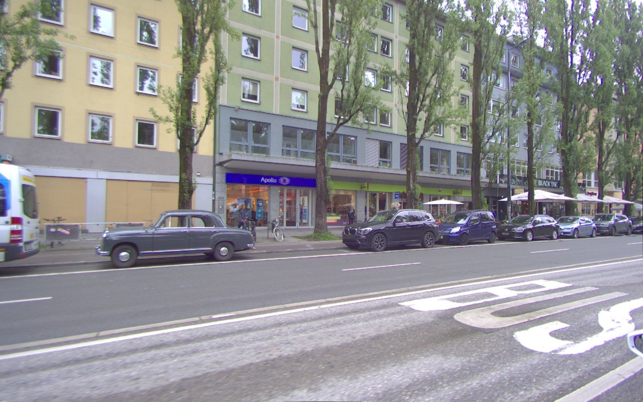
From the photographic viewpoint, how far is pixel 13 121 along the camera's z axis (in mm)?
16226

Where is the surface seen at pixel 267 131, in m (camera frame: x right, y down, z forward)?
(-3.88, -4.75, 22.75)

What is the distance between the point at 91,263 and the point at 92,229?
33.4ft

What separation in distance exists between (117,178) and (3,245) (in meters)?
11.7

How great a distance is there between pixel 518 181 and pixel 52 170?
129ft

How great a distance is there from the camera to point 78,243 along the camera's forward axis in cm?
1339

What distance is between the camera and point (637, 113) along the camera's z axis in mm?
38689

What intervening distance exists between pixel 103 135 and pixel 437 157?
26.2m

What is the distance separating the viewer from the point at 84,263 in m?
9.34

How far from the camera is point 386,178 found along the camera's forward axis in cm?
2779

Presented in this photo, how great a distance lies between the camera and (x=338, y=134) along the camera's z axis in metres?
25.7

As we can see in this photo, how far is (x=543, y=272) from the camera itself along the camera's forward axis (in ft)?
23.9

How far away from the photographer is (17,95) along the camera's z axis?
53.3 feet

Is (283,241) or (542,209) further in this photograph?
(542,209)

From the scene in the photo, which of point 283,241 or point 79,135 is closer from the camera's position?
point 283,241

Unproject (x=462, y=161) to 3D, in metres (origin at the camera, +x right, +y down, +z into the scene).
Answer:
(13.82, -4.00, 32.86)

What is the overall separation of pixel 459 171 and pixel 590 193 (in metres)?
17.7

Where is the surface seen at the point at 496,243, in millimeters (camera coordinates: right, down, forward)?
(8082, 1816, 15460)

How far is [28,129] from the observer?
54.2 feet

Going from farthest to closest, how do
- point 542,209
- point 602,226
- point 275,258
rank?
point 542,209, point 602,226, point 275,258

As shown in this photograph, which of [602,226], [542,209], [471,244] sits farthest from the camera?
[542,209]

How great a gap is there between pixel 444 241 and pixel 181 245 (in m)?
12.4

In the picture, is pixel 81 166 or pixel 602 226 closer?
pixel 81 166
